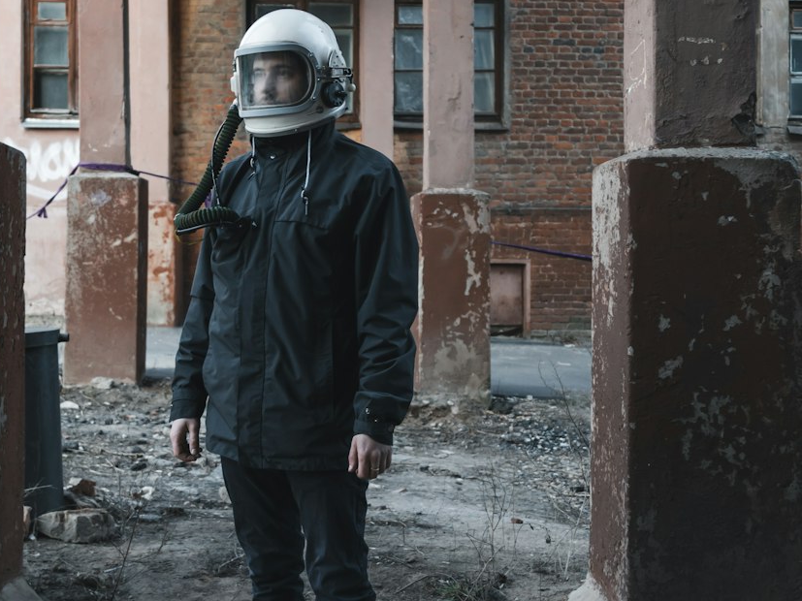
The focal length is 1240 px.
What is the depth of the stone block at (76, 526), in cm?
520.3
